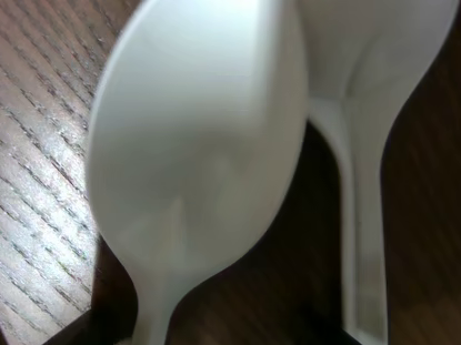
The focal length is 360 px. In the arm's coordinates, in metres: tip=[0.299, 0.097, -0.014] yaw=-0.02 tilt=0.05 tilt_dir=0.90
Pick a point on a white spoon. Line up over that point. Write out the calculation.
White spoon: pixel (374, 39)
Spot straight below the gripper: (194, 327)
Error right in the image ≈ 0.033 m
Error up in the image ≈ 0.070 m
Image right, in the arm's axes = (cos(yaw), sin(yaw)) = (cos(-0.02), sin(-0.02)) = (1.000, -0.020)
Image up, in the arm's axes = (-sin(yaw), cos(yaw)) = (0.020, 1.000)
Move = error right × image right + error up × image up = 0.033 × (1.000, -0.020) + 0.070 × (0.020, 1.000) = (0.034, 0.069) m
New position = tip + move = (0.299, 0.097) + (0.034, 0.069) = (0.333, 0.166) m
Distance to move = √(0.034² + 0.069²) = 0.077 m
Lined up before the move (within 0.02 m)? 0.077 ≥ 0.02, so no
